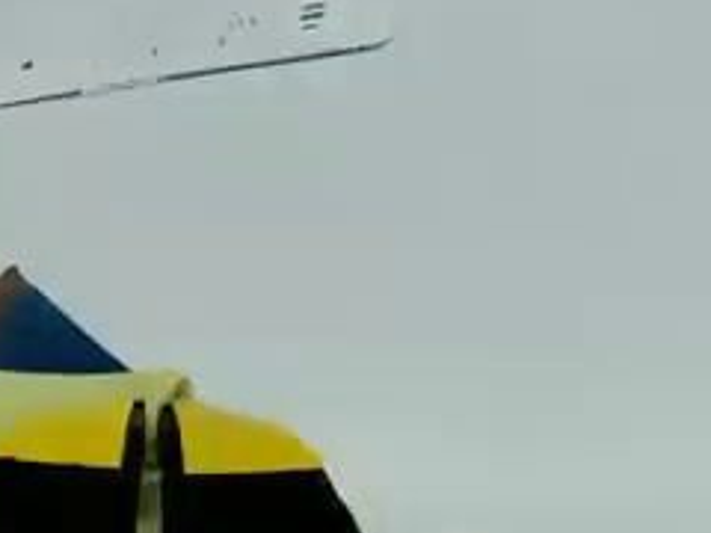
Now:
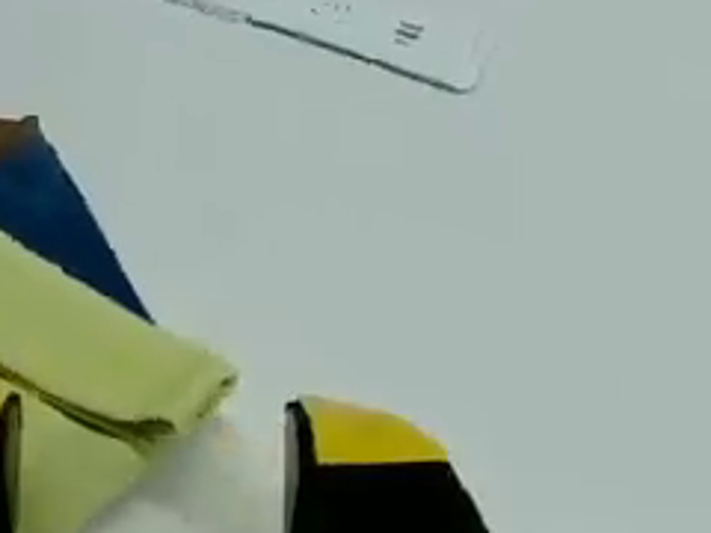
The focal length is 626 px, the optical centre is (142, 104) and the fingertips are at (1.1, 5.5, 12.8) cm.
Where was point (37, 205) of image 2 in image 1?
[48, 347]
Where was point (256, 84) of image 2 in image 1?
[193, 135]
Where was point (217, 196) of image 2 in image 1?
[199, 262]
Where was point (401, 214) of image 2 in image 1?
[370, 193]
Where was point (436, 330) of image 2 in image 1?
[447, 285]
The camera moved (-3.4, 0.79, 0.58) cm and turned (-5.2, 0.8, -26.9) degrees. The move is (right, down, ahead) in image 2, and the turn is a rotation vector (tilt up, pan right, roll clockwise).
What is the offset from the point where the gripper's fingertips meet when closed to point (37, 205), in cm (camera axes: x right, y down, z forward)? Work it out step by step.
Same point in image 1: (48, 347)
Lens distortion: too large to triangulate
Depth ~ 20.5 cm
Right of the camera = (x - centre x) * depth / focal length = (37 - 142) * 20.5 / 626 = -3.4 cm
Down from the camera = (y - centre y) * depth / focal length = (205 - 104) * 20.5 / 626 = 3.3 cm
Offset = (right, down, depth) - fingertips = (-3.4, 3.3, 20.5) - (1.1, 5.5, 12.8) = (-4.5, -2.2, 7.7) cm
Would closing now pinch that exact spot? no
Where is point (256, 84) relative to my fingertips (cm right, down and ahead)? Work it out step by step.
Same point in image 1: (193, 135)
Lens distortion: small
Corrected for the turn = (193, 135) rotated by (5.2, -0.8, 26.9) degrees = (178, 98)
Shift in x = 178 - 256 = -78 px
Pixels from centre = 178 - 142 = 36 px
Depth = (focal length * move right - pixels from centre * move ahead) / shift = (626 * (-3.4) - 36 * 0.58) / (-78) = (-2128.4 - 20.88) / (-78) = -2149.28 / (-78) = 27.6 cm
Right of the camera = (x - centre x) * depth / focal length = (256 - 142) * 27.6 / 626 = 5.0 cm
Down from the camera = (y - centre y) * depth / focal length = (84 - 104) * 27.6 / 626 = -0.9 cm
Offset = (right, down, depth) - fingertips = (5.0, -0.9, 27.6) - (1.1, 5.5, 12.8) = (3.9, -6.4, 14.8) cm
Would closing now pinch that exact spot? no
